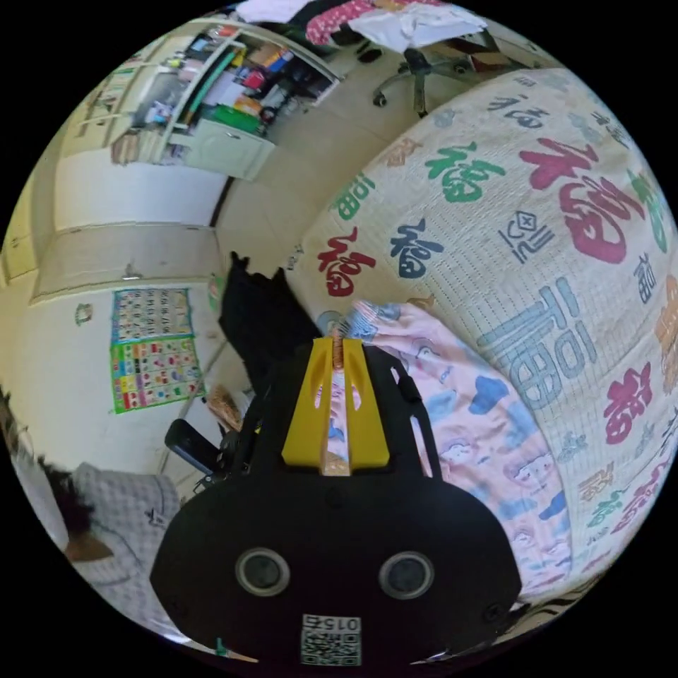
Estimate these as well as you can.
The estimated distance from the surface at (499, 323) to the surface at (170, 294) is 1890 mm.
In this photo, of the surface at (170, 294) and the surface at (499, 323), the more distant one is the surface at (170, 294).
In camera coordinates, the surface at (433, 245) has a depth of 246 mm.
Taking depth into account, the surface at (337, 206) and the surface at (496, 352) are 366 mm apart.
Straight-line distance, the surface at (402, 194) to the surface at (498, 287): 202 mm.
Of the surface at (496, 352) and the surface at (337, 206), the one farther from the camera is the surface at (337, 206).
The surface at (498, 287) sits 202 mm from the camera.
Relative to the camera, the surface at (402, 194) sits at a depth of 255 mm.
